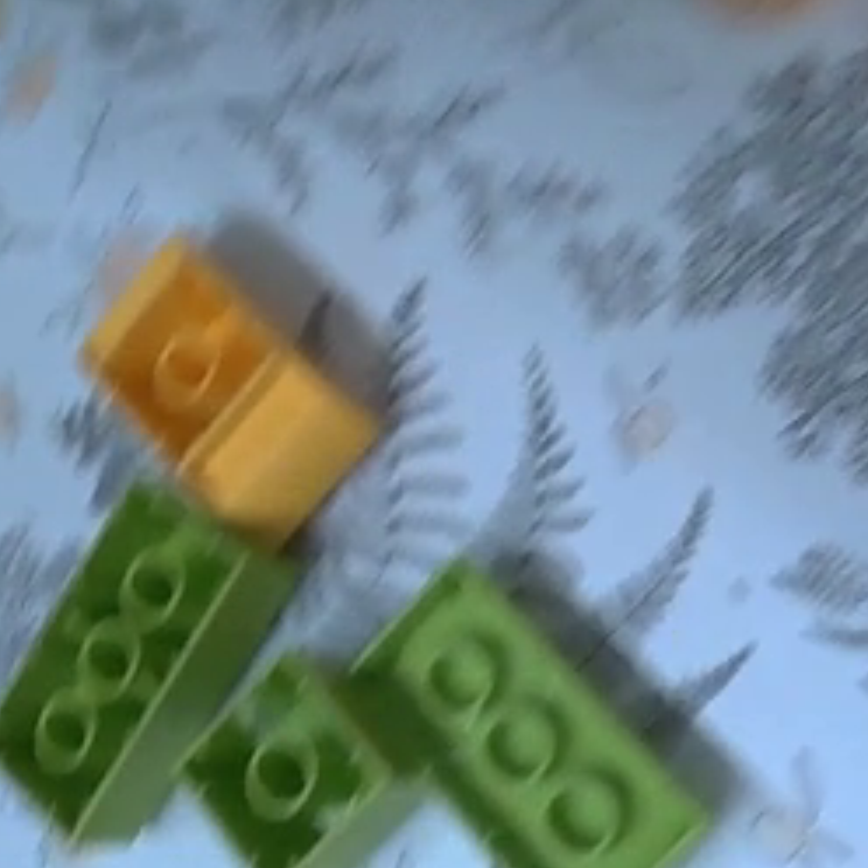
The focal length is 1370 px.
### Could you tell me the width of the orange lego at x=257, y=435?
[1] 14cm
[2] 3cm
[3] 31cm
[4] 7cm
2

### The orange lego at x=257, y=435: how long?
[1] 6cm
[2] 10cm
1

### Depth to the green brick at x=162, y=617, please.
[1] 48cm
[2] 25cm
2

